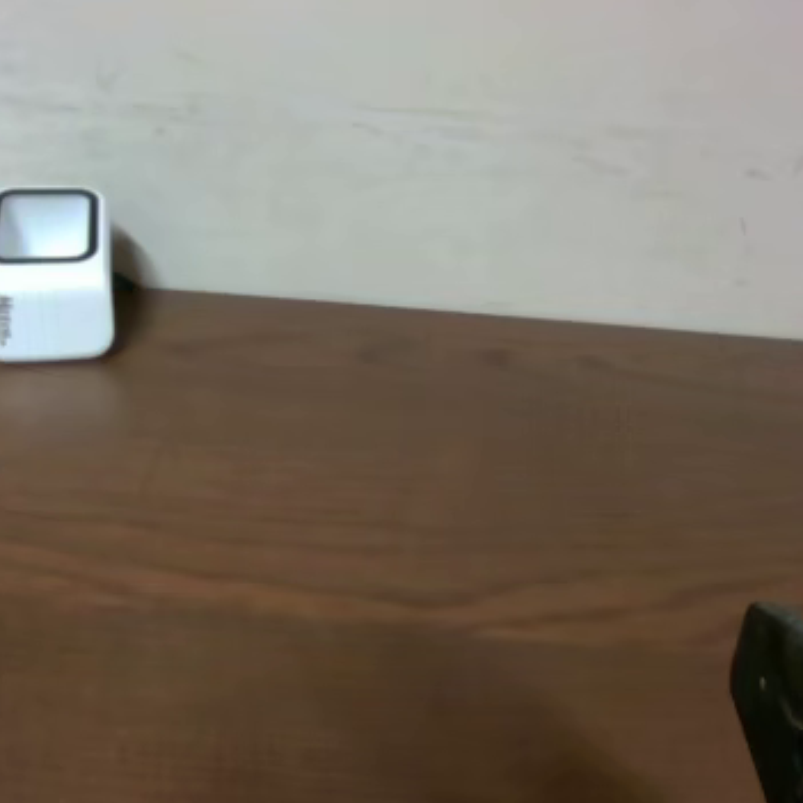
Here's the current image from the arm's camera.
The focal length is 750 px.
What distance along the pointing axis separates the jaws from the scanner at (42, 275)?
383 mm.
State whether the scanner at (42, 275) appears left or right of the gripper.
Left.
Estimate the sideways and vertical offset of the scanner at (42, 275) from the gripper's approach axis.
Left by 193 mm, down by 47 mm.
